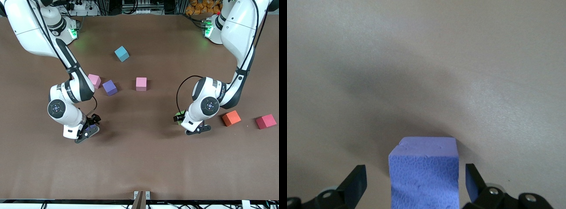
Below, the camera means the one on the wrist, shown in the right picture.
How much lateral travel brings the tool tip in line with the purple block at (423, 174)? right by 0.7 centimetres
